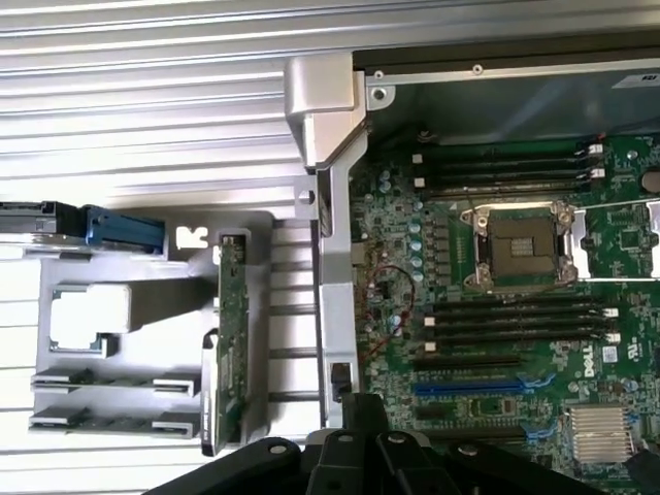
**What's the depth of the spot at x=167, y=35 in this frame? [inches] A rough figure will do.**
That's 15 in.

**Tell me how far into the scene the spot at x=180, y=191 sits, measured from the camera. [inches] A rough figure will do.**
About 15 in from the camera.

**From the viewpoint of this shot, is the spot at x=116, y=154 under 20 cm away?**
No.

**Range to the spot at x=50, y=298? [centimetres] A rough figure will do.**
38 cm from the camera.

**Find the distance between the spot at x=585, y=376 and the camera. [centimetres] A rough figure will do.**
It's about 34 cm away.

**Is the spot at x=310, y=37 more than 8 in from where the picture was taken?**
Yes.

